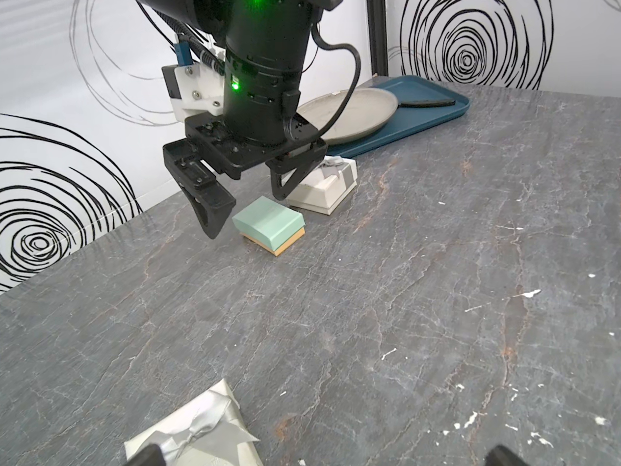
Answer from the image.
**Question:** remaining gripper advance to the silver bow at (x=197, y=426), in cm? Digits only.
**Answer:** 8.7

**Question:** Is the taller white ribboned box at (x=325, y=190) still farther away than 20 cm along the line the tool tip is pointing?
**Answer:** Yes

**Question:** Is my end effector aligned on the taller white ribboned box at (x=325, y=190) inside 4 cm?
**Answer:** Yes

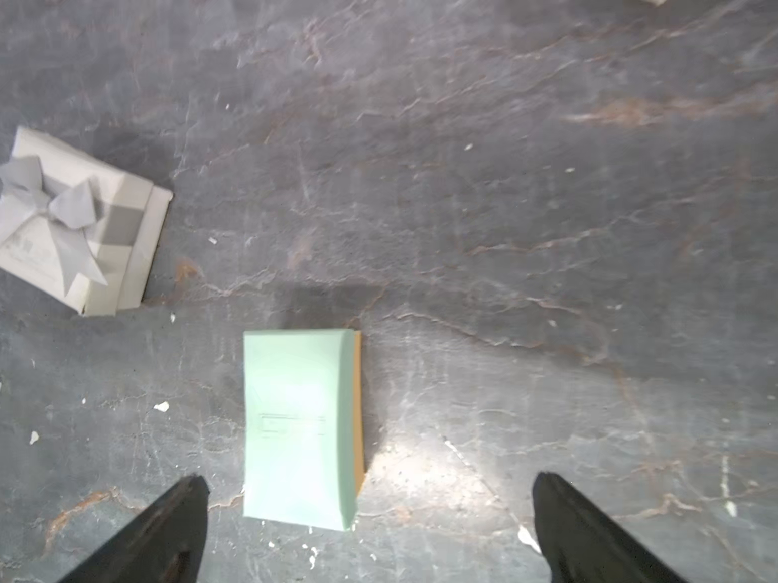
**Question:** remaining gripper advance to the box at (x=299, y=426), in cm? Digits only.
**Answer:** 4.9

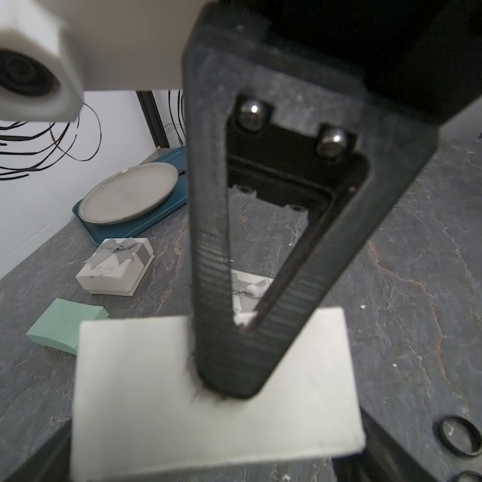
**Question:** remaining gripper advance to the teal box at (x=66, y=329), in cm? Digits only.
**Answer:** 16.7

